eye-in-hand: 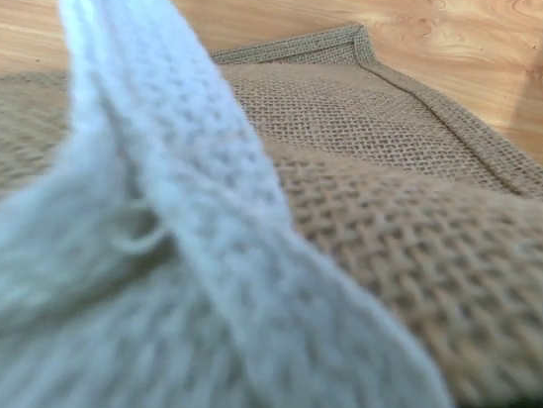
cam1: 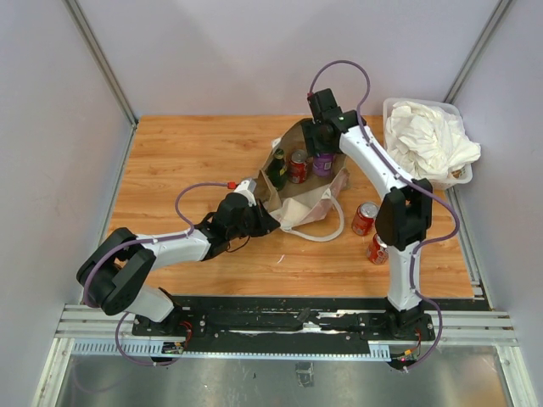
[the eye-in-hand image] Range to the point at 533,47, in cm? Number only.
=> 26.7
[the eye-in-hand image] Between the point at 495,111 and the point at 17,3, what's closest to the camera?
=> point at 17,3
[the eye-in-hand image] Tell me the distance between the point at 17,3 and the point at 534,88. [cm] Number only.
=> 35.9
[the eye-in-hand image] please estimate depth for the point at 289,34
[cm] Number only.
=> 25.4
